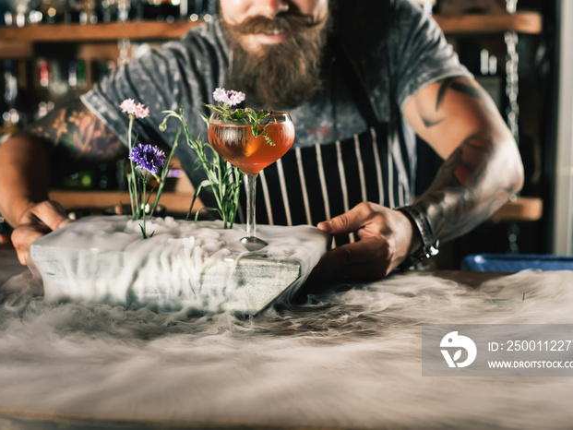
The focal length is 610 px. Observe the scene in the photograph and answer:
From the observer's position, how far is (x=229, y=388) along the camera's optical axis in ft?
1.99

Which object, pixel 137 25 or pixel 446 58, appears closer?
pixel 446 58

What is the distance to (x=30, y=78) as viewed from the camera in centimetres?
296

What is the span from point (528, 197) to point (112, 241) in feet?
6.88

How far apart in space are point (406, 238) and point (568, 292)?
0.87 feet

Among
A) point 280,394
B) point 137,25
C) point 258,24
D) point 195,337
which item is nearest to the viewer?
point 280,394

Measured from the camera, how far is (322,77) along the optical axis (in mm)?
1630

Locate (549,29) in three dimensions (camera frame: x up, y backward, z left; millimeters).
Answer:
(766, -2525, -1083)

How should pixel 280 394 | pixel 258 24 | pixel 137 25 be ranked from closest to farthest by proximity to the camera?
pixel 280 394
pixel 258 24
pixel 137 25

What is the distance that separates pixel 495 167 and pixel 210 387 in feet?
3.08

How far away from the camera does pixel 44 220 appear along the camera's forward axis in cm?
108

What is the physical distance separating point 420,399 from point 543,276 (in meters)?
0.53

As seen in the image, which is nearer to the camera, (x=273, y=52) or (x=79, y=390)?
(x=79, y=390)

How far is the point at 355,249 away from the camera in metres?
0.98

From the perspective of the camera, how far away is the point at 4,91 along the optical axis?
3.06 meters

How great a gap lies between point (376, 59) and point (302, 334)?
1037mm

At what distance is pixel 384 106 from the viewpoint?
1.63m

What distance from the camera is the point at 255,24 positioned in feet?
4.74

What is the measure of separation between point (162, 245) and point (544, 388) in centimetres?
51

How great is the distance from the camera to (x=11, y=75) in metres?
2.71

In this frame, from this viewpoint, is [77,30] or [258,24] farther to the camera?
[77,30]

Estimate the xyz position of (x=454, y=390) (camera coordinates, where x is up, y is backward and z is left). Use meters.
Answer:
(-0.18, -0.61, -0.17)

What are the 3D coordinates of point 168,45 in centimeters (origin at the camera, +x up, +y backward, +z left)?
(47, -170, 33)
